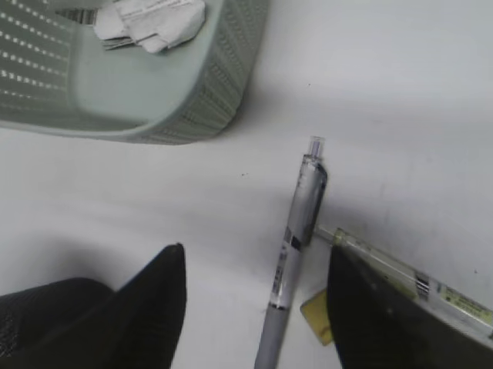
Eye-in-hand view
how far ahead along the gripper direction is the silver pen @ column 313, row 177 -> 3.7 in
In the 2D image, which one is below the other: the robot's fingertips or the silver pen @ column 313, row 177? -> the robot's fingertips
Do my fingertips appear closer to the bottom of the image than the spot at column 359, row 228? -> yes
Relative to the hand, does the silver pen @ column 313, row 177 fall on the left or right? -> right
